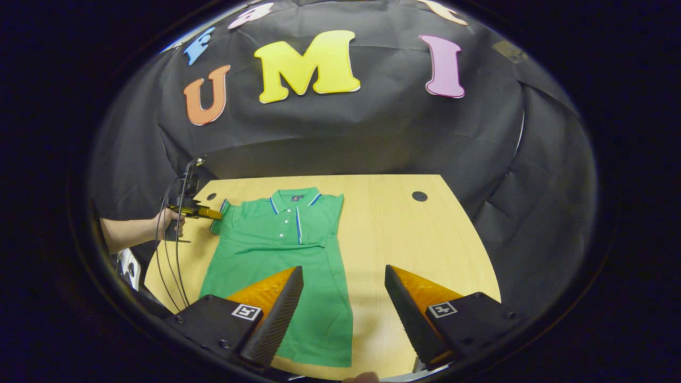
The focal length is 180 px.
- is the point at column 464, row 191 nearer to camera compared to the green polo shirt at column 276, row 255
1) No 2) Yes
- 1
- Identify the one closer to the camera: the point at column 432, row 206 or the wooden table at column 415, row 239.
1) the wooden table at column 415, row 239 2) the point at column 432, row 206
- 1
- Pick the nearer of the point at column 475, row 250 and the point at column 292, row 111.
1) the point at column 475, row 250 2) the point at column 292, row 111
- 1
- Could you estimate how far the point at column 363, row 131 is from the camera?
1) 1.90 m 2) 1.01 m 3) 0.29 m 4) 0.54 m
- 4
